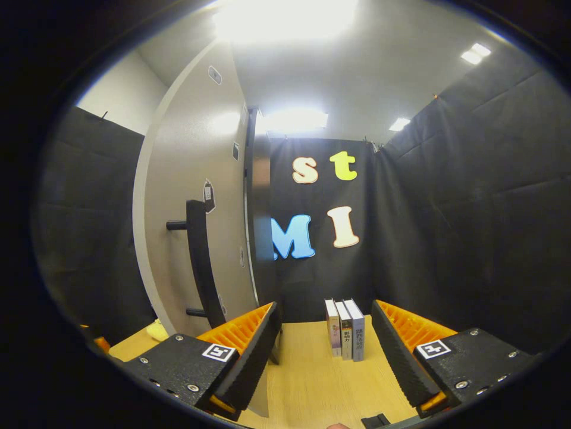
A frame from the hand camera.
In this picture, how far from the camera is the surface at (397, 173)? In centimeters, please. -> 90.3 cm
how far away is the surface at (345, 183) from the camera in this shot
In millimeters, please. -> 1110 mm
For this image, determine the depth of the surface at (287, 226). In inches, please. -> 41.4 in
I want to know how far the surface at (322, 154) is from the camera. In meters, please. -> 1.174 m
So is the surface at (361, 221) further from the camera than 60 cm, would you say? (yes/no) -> Yes
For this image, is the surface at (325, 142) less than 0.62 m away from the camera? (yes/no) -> No
